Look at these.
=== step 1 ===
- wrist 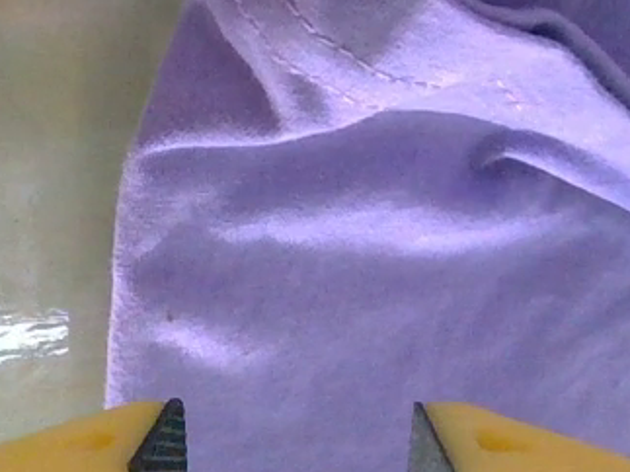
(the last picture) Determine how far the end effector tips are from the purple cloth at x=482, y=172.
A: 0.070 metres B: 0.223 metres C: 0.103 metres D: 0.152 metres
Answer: A
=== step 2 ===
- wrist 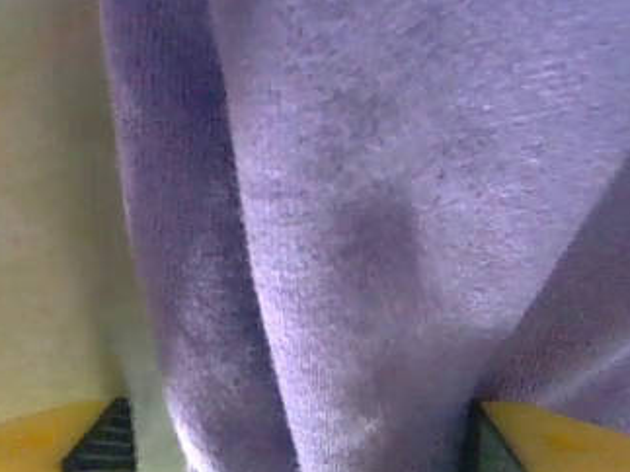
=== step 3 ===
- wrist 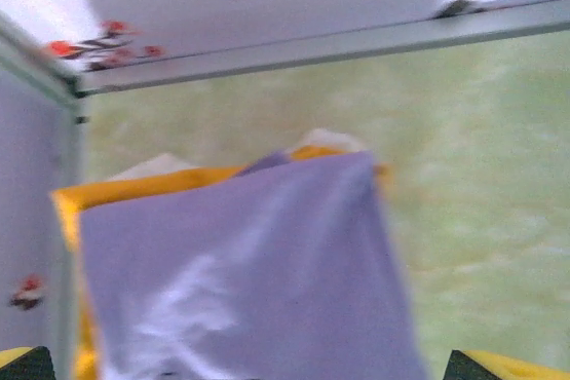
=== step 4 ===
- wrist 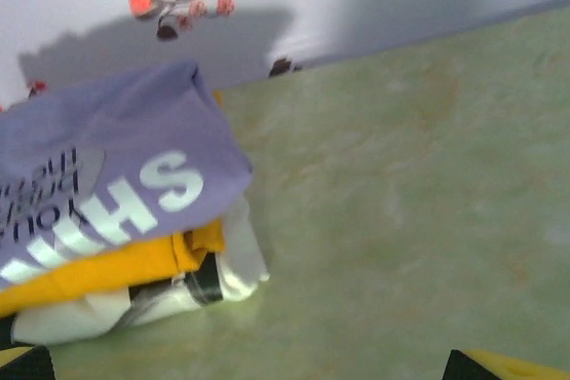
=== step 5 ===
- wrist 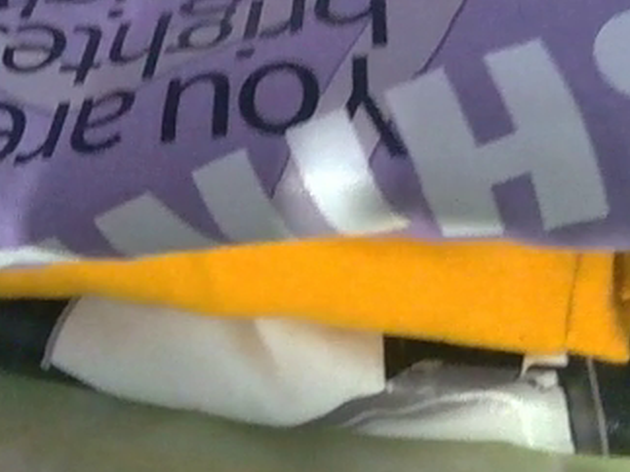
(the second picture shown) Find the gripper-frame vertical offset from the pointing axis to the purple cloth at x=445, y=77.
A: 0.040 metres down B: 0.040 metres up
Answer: B
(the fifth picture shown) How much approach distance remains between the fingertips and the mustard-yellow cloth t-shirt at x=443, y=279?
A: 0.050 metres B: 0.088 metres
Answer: A
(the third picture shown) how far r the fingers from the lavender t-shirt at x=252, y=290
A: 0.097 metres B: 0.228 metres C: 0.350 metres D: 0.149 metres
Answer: D
